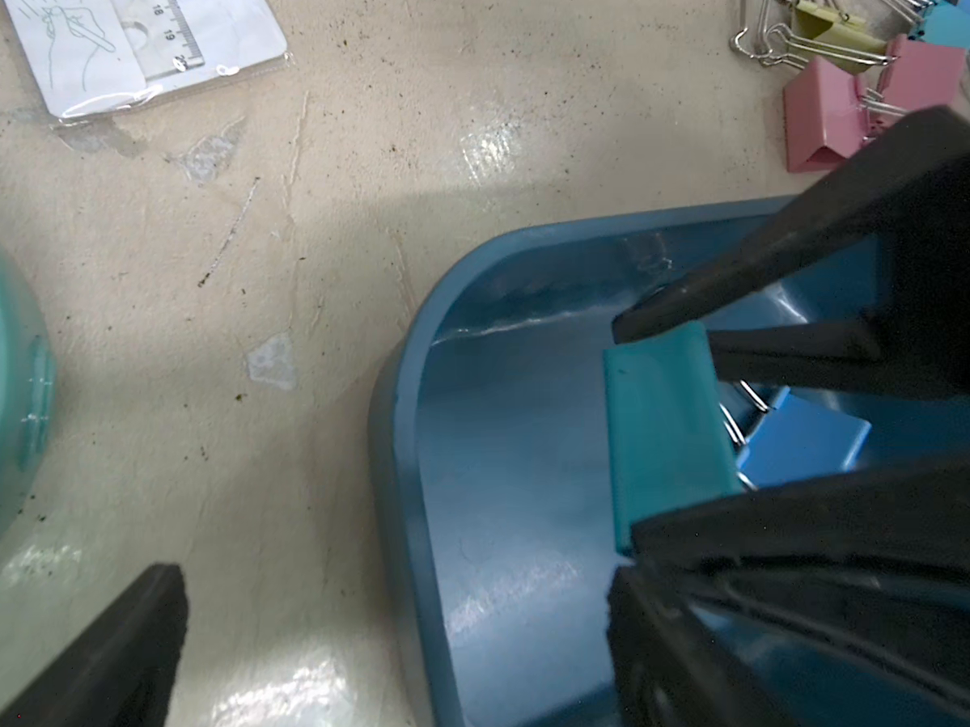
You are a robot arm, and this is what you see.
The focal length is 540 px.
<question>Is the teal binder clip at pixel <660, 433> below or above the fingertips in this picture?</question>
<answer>above</answer>
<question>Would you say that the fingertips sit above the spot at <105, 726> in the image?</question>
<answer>yes</answer>
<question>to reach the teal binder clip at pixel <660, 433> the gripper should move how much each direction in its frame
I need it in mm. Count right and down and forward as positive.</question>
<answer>[57, -3, 35]</answer>
